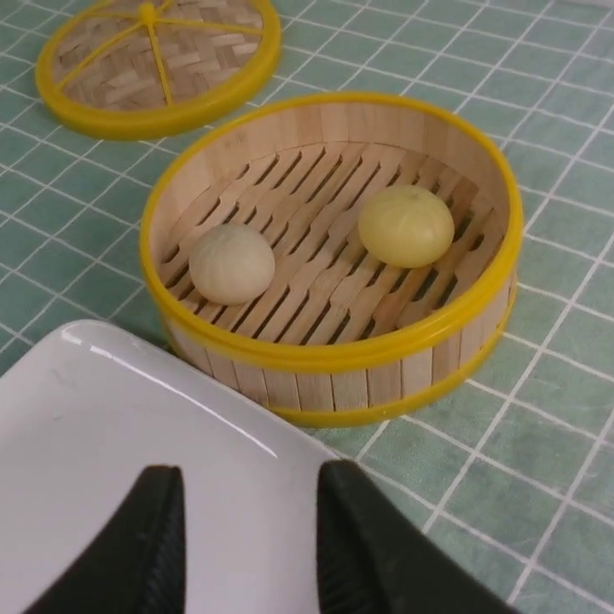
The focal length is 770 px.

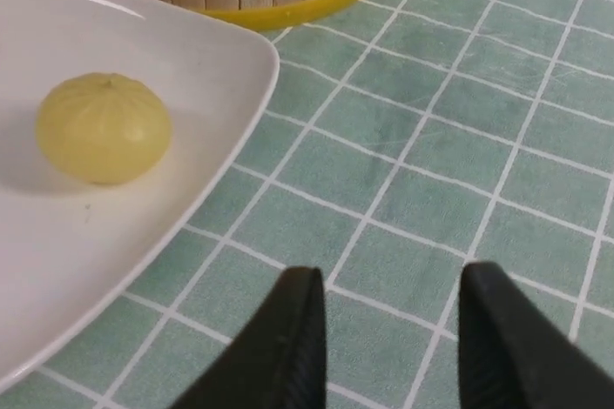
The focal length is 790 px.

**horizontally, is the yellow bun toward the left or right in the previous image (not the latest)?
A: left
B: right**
B

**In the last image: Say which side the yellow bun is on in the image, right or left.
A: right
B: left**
B

